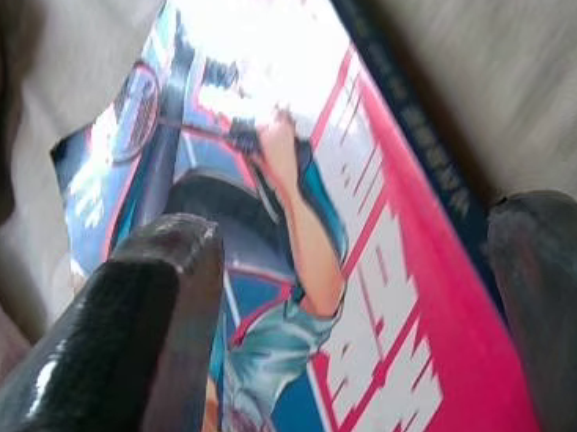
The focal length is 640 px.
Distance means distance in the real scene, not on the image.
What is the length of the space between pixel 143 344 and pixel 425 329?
6.5cm

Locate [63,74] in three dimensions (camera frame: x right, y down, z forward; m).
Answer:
(-0.116, -0.073, 0.339)

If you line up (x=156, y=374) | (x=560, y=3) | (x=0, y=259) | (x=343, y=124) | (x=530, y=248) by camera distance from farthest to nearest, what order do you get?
(x=0, y=259), (x=343, y=124), (x=560, y=3), (x=530, y=248), (x=156, y=374)

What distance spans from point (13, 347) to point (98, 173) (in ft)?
0.331

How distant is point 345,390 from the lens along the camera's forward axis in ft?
0.422

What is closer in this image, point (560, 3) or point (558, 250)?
point (558, 250)

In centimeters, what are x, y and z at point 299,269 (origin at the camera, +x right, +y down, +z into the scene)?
(0.3, 1.3, 14.8)

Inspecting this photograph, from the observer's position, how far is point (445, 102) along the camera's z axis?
13.3 centimetres

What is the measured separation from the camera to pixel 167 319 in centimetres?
6.9

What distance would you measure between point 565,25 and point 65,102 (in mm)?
273

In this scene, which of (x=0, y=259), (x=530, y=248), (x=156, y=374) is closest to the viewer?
(x=156, y=374)

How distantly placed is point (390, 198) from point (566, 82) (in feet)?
0.134

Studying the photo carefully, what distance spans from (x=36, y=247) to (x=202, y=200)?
16.2cm

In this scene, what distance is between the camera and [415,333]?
0.380 ft

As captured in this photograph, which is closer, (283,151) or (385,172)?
(385,172)

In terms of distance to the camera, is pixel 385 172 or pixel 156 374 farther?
pixel 385 172

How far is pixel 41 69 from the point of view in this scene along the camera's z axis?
1.206 feet

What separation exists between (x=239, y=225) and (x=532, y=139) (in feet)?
0.273

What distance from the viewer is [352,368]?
0.128 m

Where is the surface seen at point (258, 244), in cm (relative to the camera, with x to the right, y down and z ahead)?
(-0.8, 0.7, 16.2)

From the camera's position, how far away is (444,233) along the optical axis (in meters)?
0.116

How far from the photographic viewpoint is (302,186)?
6.05 inches

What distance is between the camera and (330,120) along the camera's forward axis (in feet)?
0.494
